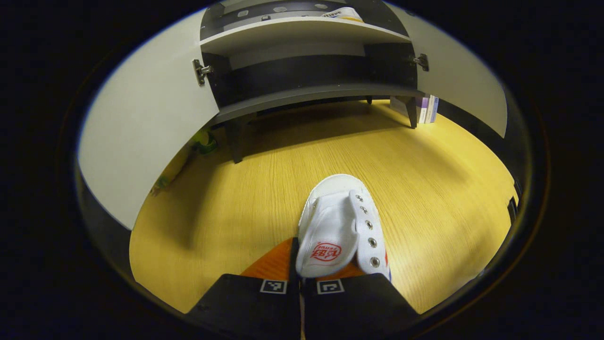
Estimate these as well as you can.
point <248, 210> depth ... 211 millimetres.
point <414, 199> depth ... 172 millimetres.
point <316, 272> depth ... 80 millimetres.
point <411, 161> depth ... 229 millimetres.
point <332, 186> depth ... 179 millimetres.
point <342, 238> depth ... 106 millimetres.
